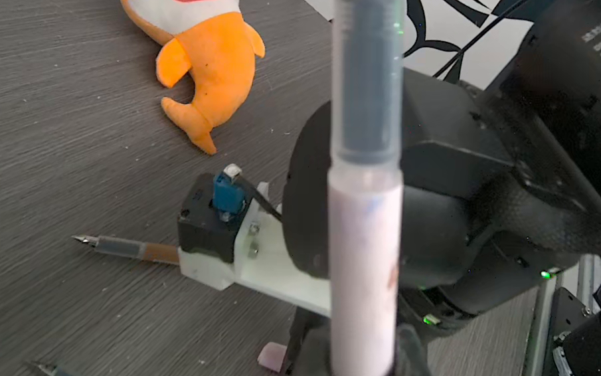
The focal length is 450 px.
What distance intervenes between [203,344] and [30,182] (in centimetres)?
16.2

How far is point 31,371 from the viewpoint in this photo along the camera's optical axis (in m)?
0.283

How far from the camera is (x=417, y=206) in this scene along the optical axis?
13.6cm

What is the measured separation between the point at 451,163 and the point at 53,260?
0.923 ft

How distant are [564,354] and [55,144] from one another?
486 mm

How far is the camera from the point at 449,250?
15.0 cm

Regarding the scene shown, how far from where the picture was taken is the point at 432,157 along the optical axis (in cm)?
12.5

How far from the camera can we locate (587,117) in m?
0.135

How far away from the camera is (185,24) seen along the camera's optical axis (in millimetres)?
439

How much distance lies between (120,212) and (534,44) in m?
0.308

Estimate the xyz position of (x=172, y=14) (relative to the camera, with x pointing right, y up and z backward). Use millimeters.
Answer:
(-124, 161, -435)

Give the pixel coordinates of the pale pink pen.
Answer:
[364,248]

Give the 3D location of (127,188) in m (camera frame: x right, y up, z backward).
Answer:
(-0.132, 0.003, -0.373)

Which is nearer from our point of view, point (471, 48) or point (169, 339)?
point (169, 339)

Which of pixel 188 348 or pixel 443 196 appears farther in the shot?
pixel 188 348

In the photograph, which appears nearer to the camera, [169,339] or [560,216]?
[560,216]

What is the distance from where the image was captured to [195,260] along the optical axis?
0.237 metres

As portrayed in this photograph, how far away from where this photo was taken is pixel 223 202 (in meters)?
0.223
